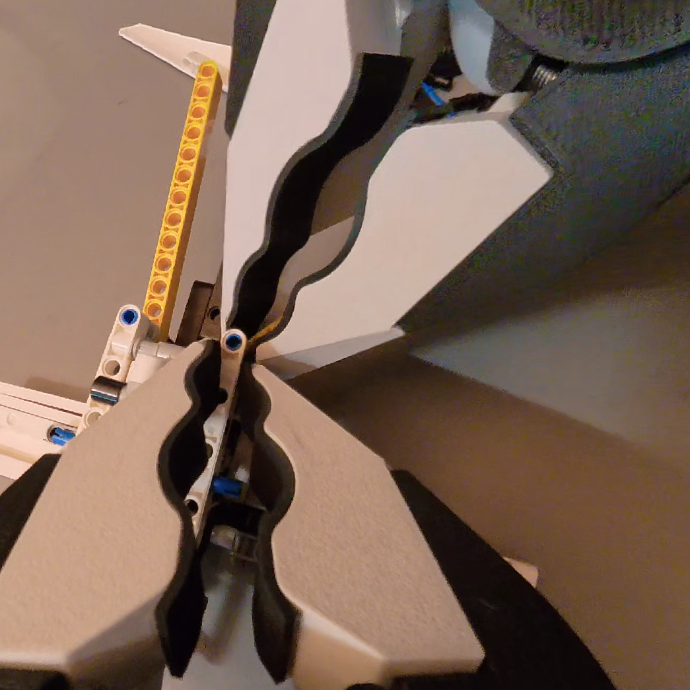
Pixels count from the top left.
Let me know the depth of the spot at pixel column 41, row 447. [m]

Close to 0.169 m.

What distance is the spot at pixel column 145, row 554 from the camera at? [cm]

Estimated at 7.0 cm.

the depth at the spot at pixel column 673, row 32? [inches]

It's 3.2 in away.

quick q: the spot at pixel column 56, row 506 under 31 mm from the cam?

No

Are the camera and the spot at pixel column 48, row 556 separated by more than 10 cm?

No

